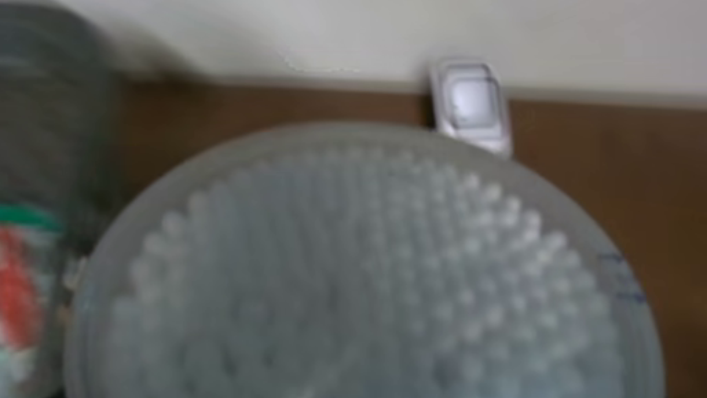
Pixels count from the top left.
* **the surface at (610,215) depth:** 61.0 centimetres
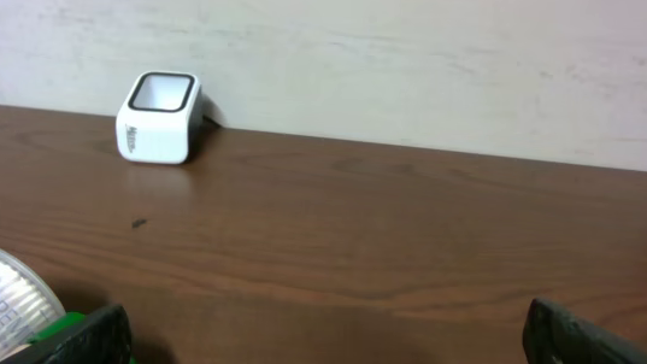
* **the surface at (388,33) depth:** 53.5 centimetres
